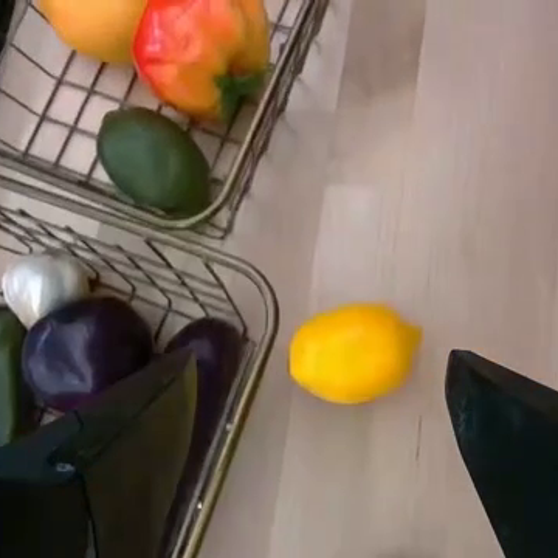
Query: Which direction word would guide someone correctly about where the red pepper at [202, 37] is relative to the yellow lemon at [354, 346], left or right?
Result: Left.
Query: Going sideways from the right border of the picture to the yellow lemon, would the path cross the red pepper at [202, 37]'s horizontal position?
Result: No.
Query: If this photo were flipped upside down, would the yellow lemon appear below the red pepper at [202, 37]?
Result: No.
